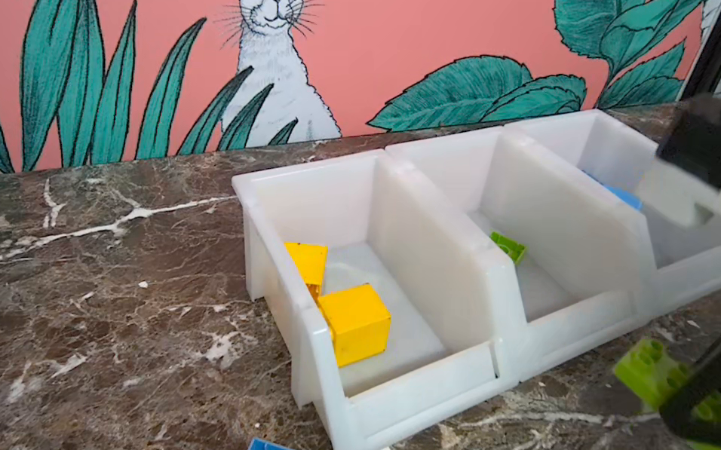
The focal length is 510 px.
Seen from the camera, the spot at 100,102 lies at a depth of 49.0 cm.
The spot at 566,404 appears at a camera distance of 32.7 cm.
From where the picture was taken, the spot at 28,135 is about 48.2 cm away.
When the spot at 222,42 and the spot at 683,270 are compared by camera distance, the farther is the spot at 222,42.
